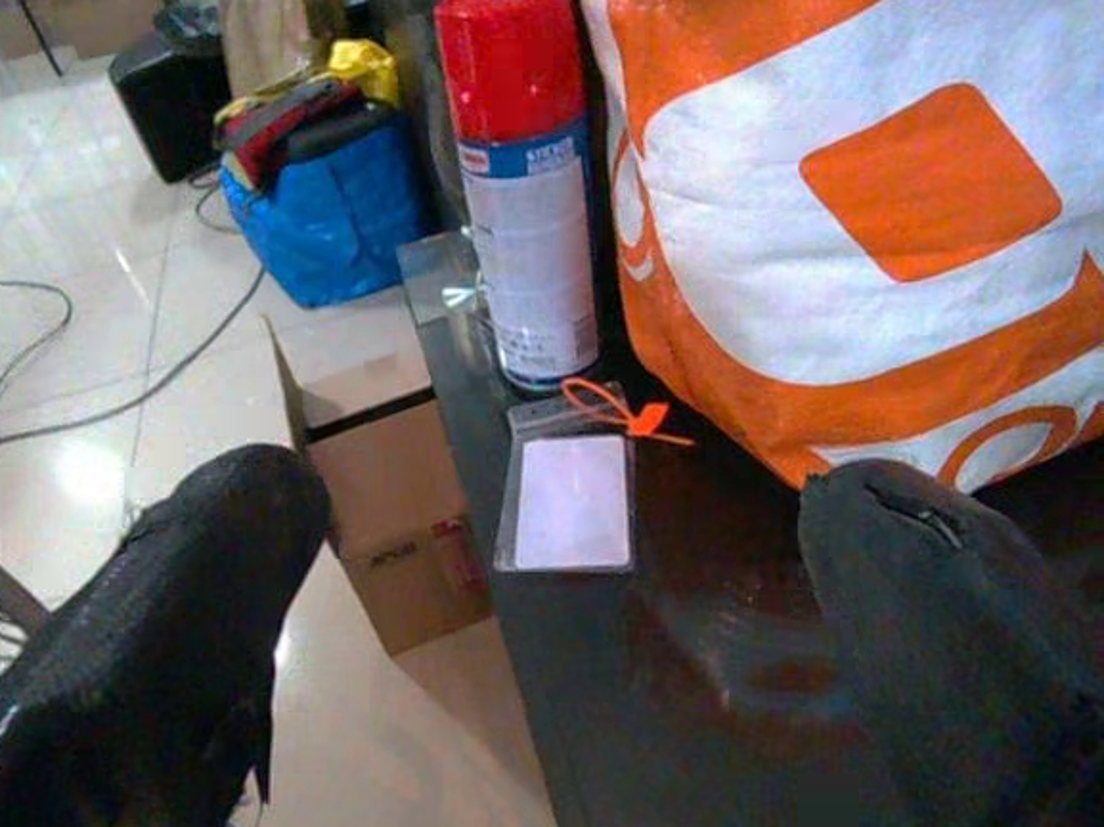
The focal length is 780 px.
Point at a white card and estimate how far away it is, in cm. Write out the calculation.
Position in the image: (574, 479)
Endpoints: (519, 504), (626, 500)
Size in the image = √((626 − 519)² + (504 − 500)²) = 107 px
Physical size ≈ 5.0 cm
Distance from the camera = focal length × physical size ÷ size in the image = 780 × 5.0 ÷ 107 = 36.4 cm
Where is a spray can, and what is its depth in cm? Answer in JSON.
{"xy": [506, 33], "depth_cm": 30.7}
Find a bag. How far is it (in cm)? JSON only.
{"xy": [860, 159], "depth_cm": 23.4}
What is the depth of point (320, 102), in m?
1.307
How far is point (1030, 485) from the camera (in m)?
0.328
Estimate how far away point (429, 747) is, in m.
0.865
